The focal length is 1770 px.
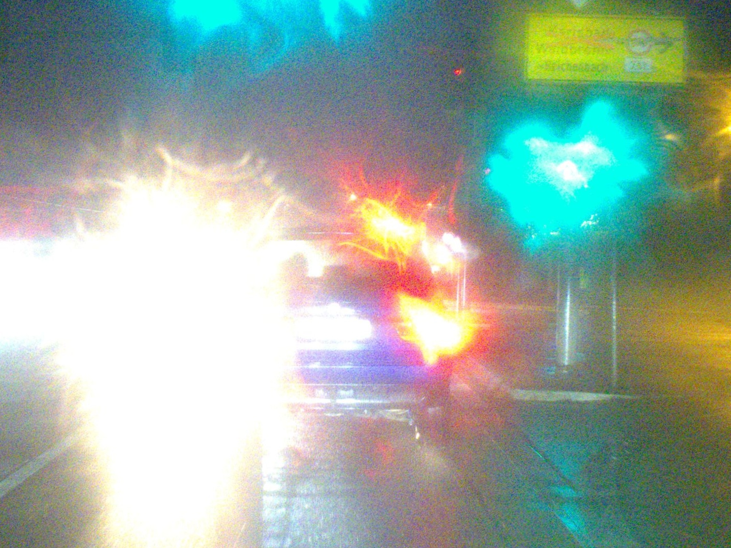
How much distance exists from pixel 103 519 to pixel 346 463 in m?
2.78

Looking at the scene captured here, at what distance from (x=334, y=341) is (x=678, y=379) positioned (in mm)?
9289

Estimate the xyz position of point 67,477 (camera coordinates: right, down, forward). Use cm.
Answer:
(-203, 138, 1202)

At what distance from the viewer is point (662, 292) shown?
57.4 meters

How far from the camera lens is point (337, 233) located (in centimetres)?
1261

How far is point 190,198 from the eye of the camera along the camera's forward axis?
12.4 metres

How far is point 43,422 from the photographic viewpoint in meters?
15.4

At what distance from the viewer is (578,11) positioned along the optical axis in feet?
74.9

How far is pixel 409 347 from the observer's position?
12.5 meters

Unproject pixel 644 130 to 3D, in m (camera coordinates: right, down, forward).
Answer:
(3.08, -1.57, 19.46)

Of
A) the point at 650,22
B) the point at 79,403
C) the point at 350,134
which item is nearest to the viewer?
the point at 350,134

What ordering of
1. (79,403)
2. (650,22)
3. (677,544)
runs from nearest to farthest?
(677,544) → (79,403) → (650,22)

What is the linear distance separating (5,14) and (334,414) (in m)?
23.4

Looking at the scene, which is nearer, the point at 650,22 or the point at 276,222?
the point at 276,222

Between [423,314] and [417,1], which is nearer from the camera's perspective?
[423,314]

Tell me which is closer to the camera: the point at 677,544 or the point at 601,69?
the point at 677,544

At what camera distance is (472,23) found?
75.1 feet

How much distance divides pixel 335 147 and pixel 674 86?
36.8 ft

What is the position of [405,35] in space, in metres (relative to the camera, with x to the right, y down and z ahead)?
(0.51, -3.09, 23.05)

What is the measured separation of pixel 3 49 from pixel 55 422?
19.9 m

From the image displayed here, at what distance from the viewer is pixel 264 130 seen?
1243 centimetres

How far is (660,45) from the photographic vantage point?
22.8 m

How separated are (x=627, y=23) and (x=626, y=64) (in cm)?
52
